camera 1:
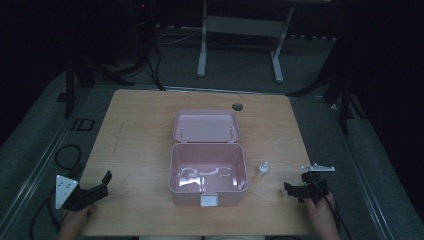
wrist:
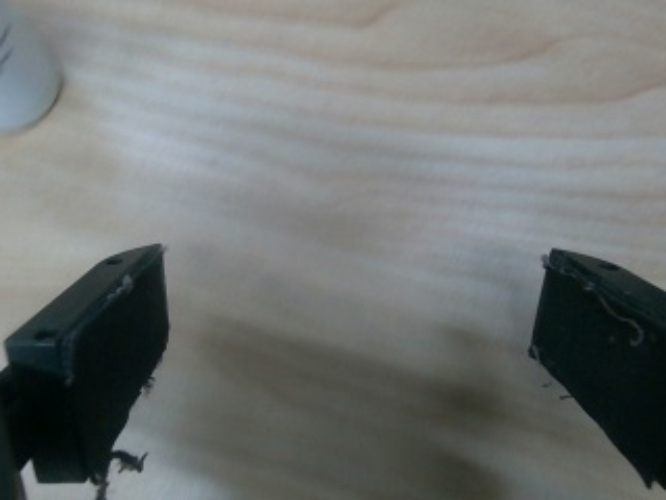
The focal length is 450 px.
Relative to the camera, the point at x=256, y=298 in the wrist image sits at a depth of 4 in.
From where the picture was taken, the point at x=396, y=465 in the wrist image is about 4 in away.
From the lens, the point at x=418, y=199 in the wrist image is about 5 in away.
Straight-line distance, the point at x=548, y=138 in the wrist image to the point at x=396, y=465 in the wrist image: 4 in.
